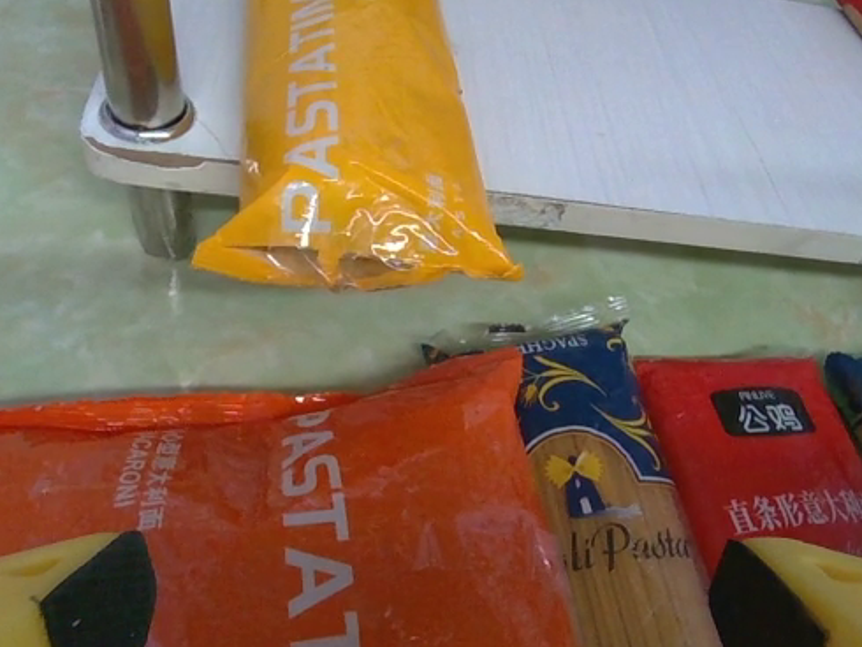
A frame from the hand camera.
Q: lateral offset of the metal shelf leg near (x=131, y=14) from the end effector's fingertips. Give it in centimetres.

left 9.1

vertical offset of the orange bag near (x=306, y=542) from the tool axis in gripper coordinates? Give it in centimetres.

down 5.7

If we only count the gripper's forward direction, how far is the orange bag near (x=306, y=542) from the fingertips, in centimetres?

4.9

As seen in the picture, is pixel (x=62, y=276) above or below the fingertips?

above

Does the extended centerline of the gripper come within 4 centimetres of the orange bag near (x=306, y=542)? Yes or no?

no

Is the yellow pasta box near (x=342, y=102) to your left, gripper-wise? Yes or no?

yes

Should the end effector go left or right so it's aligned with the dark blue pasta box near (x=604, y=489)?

right

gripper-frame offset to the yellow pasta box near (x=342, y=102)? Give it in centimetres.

left 3.0, up 2.6 and forward 14.3

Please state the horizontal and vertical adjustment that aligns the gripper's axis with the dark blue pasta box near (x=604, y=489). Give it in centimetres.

right 5.3 and down 8.4

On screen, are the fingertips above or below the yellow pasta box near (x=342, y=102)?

below

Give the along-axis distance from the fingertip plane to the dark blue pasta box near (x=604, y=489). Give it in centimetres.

9.6

